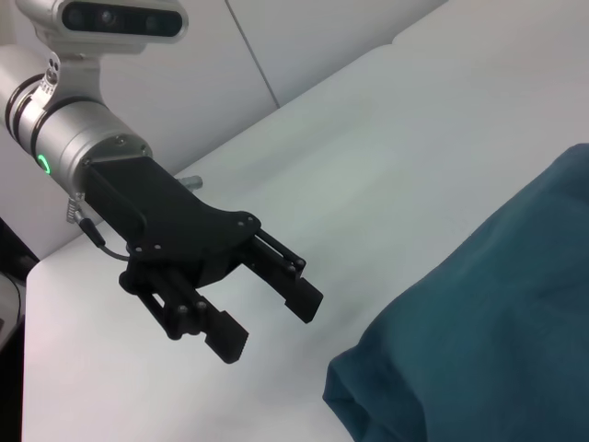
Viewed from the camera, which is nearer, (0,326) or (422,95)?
(422,95)

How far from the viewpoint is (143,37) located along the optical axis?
0.355 m

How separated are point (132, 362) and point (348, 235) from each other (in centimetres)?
22.0

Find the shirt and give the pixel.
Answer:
(479,322)

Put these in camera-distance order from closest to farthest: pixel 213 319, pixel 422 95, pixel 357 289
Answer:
pixel 213 319
pixel 357 289
pixel 422 95

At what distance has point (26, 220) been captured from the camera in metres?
0.717

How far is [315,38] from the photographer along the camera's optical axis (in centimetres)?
81.5

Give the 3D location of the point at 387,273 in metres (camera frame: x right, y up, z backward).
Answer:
(0.068, -0.040, -0.435)

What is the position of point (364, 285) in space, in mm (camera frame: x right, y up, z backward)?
(50, -50, -436)

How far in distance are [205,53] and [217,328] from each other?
21.95 inches

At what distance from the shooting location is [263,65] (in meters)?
0.806

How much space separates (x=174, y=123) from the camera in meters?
0.777

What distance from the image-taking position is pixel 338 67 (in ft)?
2.763

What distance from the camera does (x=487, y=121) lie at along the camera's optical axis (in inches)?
21.22

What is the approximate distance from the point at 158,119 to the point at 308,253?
1.216 ft

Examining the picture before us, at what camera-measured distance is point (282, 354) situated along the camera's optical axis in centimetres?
41.8

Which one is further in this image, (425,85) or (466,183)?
(425,85)

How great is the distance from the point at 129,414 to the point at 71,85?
252 mm
